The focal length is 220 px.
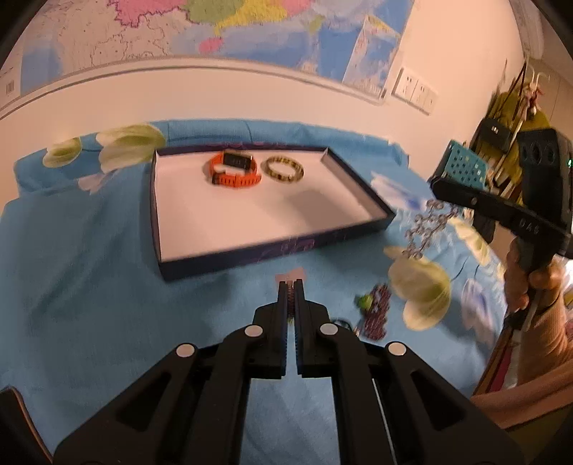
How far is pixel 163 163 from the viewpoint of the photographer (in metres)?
0.256

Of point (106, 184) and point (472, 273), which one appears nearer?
point (106, 184)

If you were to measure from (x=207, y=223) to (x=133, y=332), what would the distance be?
0.134 meters

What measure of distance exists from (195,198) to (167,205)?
0.035 m

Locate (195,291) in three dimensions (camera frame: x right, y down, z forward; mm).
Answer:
(-77, 51, 168)

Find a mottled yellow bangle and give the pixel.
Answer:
[284, 169]

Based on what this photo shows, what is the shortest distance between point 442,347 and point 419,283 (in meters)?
0.091

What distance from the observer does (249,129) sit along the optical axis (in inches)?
14.07

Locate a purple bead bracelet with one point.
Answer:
[376, 315]

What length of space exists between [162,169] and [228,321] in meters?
0.220

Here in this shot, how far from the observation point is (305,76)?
0.343 m

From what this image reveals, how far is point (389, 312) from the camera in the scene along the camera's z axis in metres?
0.204

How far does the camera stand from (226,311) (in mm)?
164

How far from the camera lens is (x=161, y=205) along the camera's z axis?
217 millimetres

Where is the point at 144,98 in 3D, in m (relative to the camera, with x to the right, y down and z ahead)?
(-0.225, -0.206, 0.243)

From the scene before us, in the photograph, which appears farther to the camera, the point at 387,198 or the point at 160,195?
the point at 387,198

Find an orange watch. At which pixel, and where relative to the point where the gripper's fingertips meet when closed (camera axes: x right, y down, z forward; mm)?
(235, 168), offset (-76, -124, 172)

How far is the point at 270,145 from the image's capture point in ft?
1.074

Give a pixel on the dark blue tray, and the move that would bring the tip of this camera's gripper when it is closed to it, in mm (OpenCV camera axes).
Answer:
[251, 256], offset (-32, -12, 61)

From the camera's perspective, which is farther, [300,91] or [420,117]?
[420,117]

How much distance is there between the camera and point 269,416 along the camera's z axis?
112 mm

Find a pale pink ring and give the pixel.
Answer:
(291, 275)
